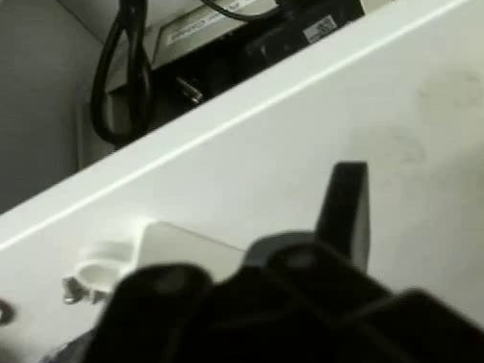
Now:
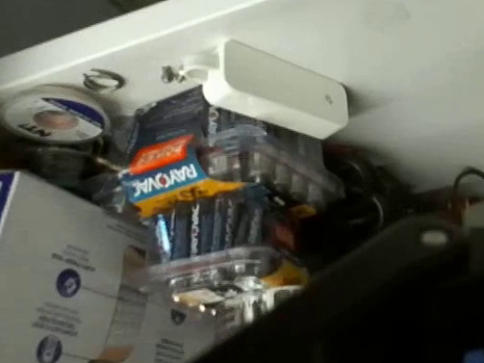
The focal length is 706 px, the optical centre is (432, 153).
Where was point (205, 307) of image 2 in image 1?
out of view
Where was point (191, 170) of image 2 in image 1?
out of view
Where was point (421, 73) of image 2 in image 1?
[458, 255]
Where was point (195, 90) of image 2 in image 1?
hidden
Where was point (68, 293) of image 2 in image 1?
out of view
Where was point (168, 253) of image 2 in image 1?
out of view
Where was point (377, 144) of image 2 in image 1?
out of view
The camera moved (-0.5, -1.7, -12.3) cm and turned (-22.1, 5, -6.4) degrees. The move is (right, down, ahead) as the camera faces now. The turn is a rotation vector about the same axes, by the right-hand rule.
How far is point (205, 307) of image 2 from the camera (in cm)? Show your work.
Same point in image 1: out of view, so can't triangulate
Depth by eye ≈ 33.7 cm
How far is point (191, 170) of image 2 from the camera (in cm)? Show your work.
Same point in image 1: out of view, so can't triangulate
Depth by eye ≈ 32.3 cm
